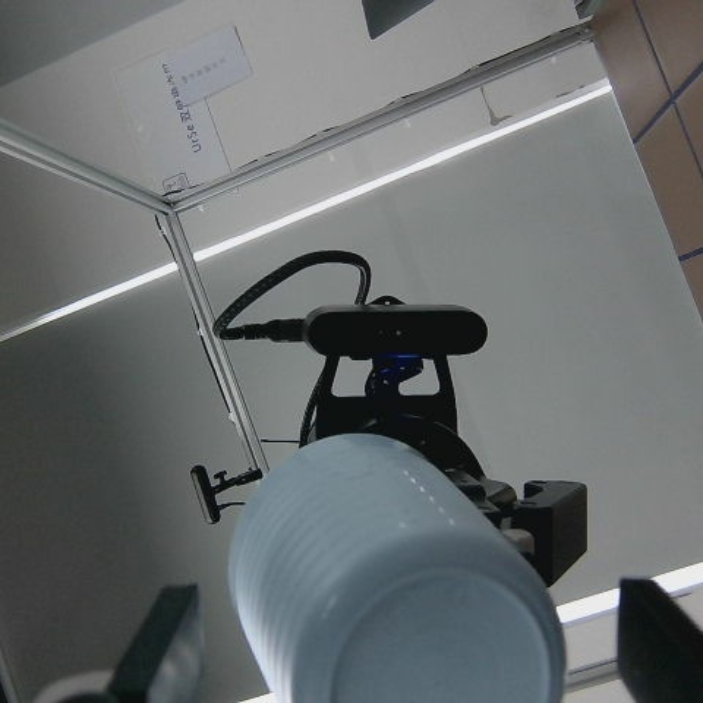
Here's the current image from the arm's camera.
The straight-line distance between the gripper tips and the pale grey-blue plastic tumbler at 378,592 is 0.018m.
